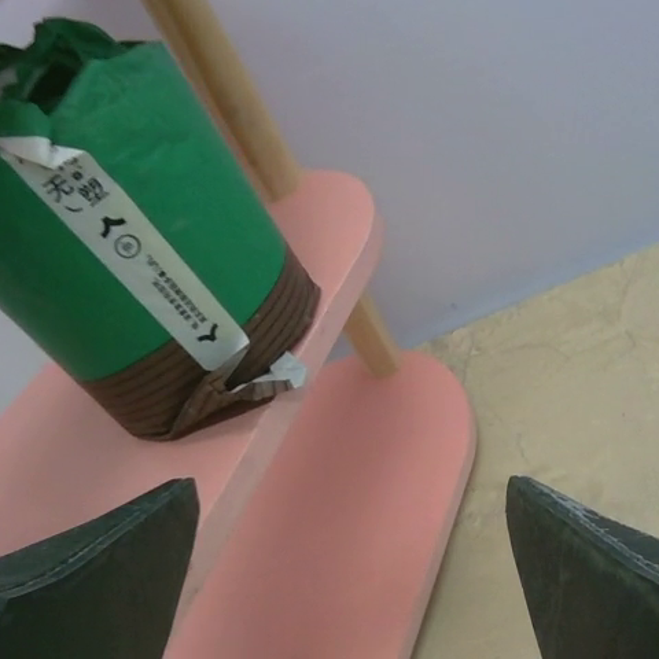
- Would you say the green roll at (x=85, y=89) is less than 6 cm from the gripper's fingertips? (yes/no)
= no
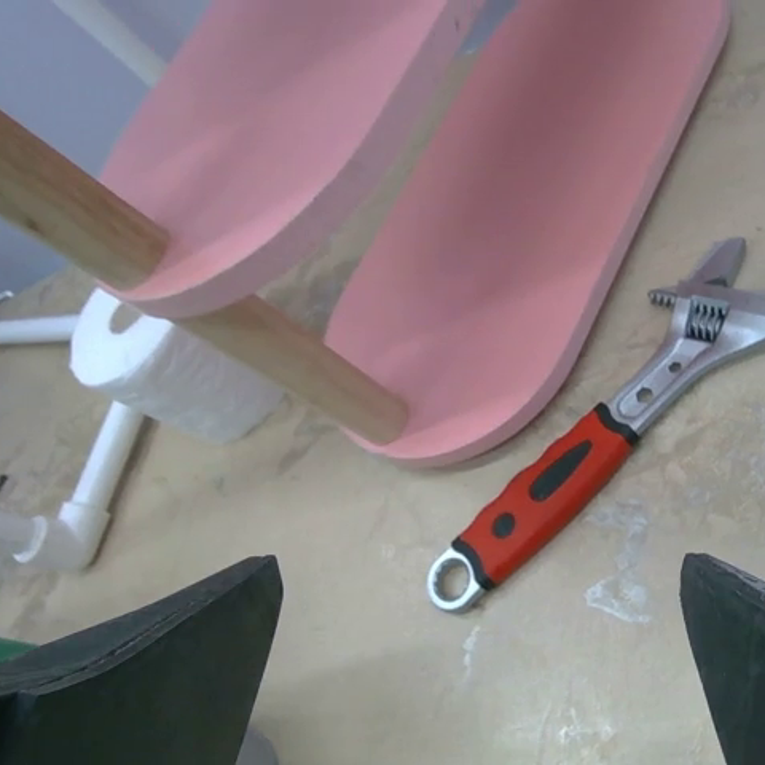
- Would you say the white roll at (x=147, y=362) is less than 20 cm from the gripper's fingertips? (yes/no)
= no
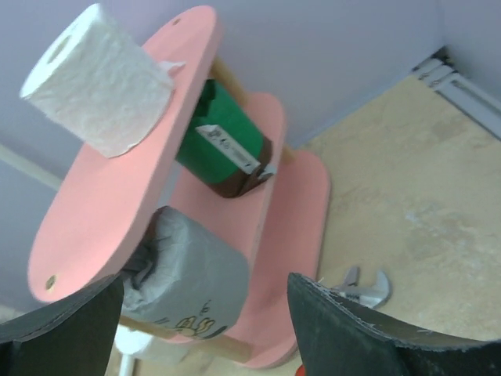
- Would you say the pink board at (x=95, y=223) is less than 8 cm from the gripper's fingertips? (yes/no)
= no
